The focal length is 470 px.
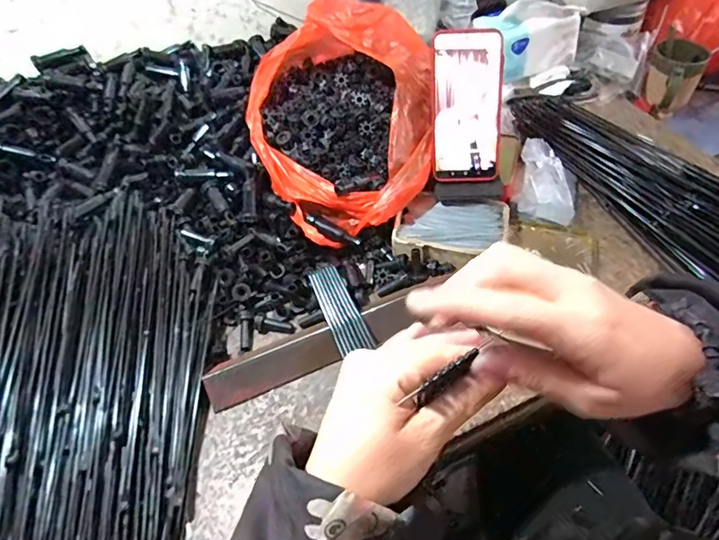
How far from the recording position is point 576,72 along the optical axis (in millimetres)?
740

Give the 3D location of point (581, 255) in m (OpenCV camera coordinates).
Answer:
(0.262, -0.017, 0.533)

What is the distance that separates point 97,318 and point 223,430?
0.161 m

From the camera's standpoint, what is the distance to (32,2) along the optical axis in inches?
24.60

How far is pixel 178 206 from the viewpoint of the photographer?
1.838 feet

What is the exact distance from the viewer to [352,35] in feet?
1.713

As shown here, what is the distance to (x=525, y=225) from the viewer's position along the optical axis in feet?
1.857

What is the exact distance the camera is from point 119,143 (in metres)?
0.646

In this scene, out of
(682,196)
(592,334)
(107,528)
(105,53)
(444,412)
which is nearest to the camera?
(592,334)

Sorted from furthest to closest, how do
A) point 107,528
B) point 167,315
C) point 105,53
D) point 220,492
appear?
point 105,53, point 167,315, point 220,492, point 107,528

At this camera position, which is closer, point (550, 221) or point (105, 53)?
point (550, 221)

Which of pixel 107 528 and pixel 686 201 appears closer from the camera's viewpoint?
pixel 107 528

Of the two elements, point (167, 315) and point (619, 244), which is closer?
point (167, 315)

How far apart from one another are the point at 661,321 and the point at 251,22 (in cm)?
73.9

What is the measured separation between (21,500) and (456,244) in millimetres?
440

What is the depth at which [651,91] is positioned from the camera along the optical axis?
73.8cm

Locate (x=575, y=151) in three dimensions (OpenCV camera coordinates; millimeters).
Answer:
(290, -159, 597)

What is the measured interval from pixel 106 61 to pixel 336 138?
0.397 m

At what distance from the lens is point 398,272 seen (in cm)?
52.9

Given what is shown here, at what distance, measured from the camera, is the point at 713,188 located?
0.544 meters

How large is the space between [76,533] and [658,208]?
64.8 centimetres

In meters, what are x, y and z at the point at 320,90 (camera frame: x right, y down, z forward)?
(-0.048, -0.230, 0.588)

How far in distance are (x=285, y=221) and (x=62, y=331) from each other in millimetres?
237
